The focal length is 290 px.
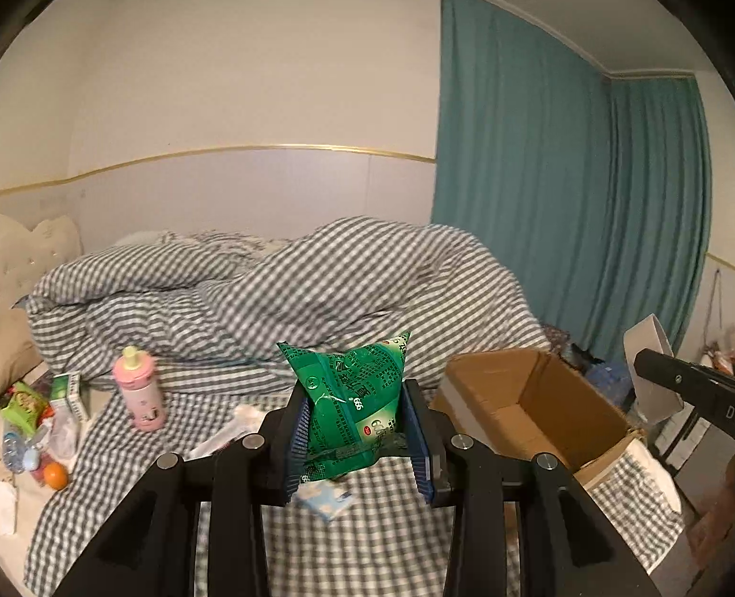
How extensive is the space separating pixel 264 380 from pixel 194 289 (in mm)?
260

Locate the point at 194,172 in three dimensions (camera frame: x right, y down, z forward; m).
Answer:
(-0.796, -0.598, 1.103)

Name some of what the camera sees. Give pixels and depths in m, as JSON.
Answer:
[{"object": "green sachet", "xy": [352, 406], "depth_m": 0.105}]

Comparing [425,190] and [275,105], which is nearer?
[275,105]

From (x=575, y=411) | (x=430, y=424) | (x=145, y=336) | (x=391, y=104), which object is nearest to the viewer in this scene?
(x=430, y=424)

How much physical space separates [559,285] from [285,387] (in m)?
2.06

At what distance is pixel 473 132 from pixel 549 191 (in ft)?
2.18

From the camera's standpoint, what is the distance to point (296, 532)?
28.1cm

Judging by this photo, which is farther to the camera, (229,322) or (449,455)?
(229,322)

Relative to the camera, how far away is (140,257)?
1.615ft

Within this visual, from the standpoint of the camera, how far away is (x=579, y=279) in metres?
1.82

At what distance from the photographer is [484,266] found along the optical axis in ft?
2.22

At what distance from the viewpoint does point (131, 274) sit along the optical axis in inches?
18.29

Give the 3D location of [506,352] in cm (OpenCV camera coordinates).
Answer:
(24.6, 9.3, 47.1)

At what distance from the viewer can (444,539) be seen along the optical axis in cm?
28.4

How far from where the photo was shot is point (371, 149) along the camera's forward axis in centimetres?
124.3

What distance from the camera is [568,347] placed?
1780mm

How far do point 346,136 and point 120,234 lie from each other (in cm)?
124.4
